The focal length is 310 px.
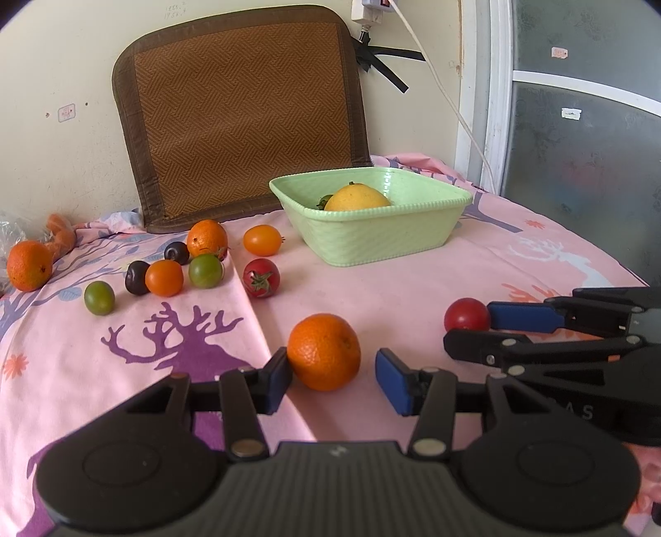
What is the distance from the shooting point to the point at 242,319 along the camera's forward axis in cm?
20.0

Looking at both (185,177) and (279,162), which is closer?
(185,177)

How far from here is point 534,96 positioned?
0.41 meters

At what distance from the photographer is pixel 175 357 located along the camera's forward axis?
6.64 inches

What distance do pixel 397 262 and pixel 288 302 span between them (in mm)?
105

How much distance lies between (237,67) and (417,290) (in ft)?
1.36

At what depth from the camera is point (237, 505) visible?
0.135ft

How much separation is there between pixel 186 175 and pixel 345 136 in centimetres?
26.9

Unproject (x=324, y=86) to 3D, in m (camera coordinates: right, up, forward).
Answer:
(-0.021, 0.320, 0.426)

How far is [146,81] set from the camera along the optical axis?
31.1 cm

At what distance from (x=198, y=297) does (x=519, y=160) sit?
60.6 cm

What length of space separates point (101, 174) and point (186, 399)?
0.48m

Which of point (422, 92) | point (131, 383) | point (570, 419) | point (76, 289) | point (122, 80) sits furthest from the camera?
point (422, 92)

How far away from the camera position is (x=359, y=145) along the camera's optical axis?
0.50 m

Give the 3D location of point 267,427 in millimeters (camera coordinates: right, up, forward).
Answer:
(-33, -68, 132)

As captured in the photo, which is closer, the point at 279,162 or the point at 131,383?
the point at 131,383

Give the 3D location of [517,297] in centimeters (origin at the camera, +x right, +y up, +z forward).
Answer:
(14.7, -1.1, 22.1)

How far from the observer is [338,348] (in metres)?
0.13

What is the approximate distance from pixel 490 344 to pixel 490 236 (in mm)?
219

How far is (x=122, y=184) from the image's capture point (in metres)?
0.38

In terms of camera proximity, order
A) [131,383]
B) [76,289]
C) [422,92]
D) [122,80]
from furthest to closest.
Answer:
[422,92]
[122,80]
[76,289]
[131,383]

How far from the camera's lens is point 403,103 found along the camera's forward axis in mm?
519

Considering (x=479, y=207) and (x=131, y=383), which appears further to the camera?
(x=479, y=207)
